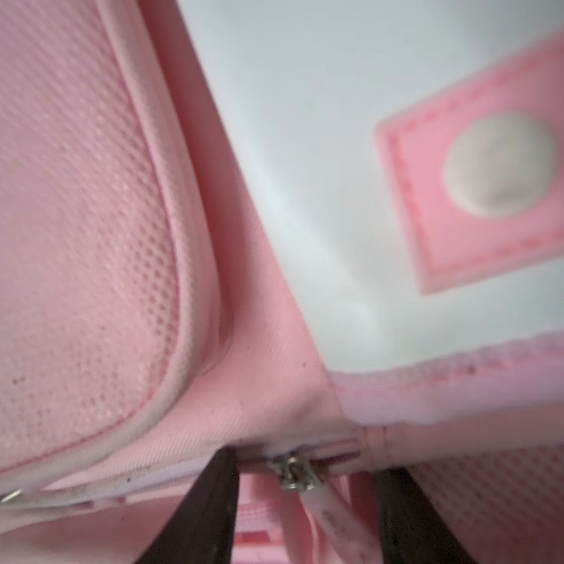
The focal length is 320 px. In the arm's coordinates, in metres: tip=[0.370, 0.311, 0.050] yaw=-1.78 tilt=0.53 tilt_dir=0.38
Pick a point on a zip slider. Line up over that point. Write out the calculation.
Zip slider: pixel (294, 476)
Where the gripper would land: (304, 462)
Offset right in the image ≈ 0.001 m
Offset up in the image ≈ 0.003 m
Image right, in the arm's axes = (cos(yaw), sin(yaw)) = (cos(-1.78), sin(-1.78)) = (-0.208, -0.978)
Image up, in the arm's axes = (-sin(yaw), cos(yaw)) = (0.978, -0.208)
Move = offset right × image right + offset up × image up = 0.001 × (-0.208, -0.978) + 0.003 × (0.978, -0.208) = (0.003, -0.002) m
Goal = tip + move = (0.370, 0.311) + (0.003, -0.002) = (0.373, 0.309) m
Distance to move = √(0.003² + (-0.002)²) = 0.004 m
Lined up already (within 0.02 m)? 0.004 < 0.02, so yes
